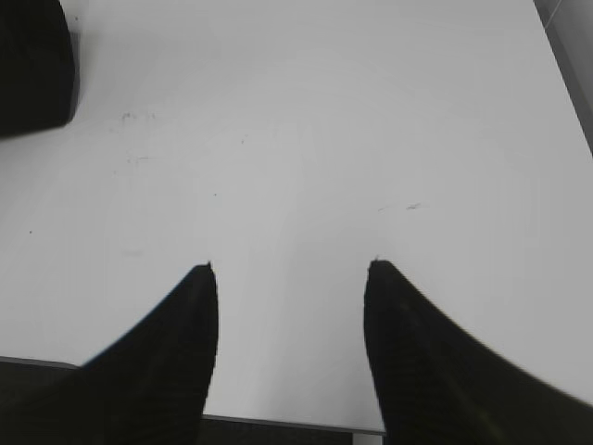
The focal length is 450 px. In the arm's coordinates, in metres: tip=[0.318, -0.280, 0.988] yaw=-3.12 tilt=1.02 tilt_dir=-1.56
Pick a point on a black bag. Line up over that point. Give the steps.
Black bag: pixel (32, 65)
Where the gripper would land: (287, 432)
Gap right in the picture ≈ -0.228 m
Gap up in the picture ≈ 0.297 m
Picture right, in the arm's axes = (cos(yaw), sin(yaw)) = (cos(-3.12), sin(-3.12)) = (-1.000, -0.022)
Picture up, in the arm's axes = (-sin(yaw), cos(yaw)) = (0.022, -1.000)
Move = gap right · picture right + gap up · picture up = -0.228 · (-1.000, -0.022) + 0.297 · (0.022, -1.000) = (0.235, -0.292) m
Goal = tip + move = (0.318, -0.280) + (0.235, -0.292) = (0.553, -0.572) m
Length of the move = √(0.235² + (-0.292)²) = 0.375 m
Lined up to begin with (within 0.02 m)? 0.375 ≥ 0.02, so no
